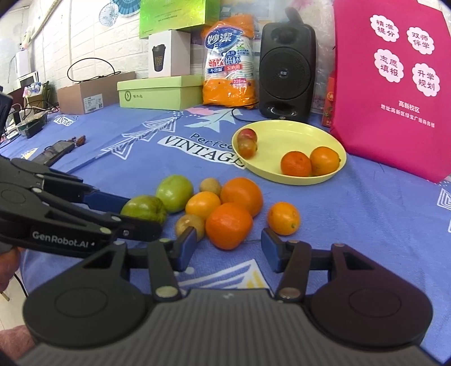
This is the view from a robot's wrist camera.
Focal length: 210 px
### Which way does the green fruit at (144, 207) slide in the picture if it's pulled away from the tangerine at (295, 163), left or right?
left

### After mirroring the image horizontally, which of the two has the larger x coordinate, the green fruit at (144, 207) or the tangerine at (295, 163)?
the green fruit

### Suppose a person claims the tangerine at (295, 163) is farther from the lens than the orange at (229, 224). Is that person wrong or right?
right

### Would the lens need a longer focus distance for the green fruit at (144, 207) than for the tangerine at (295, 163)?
no

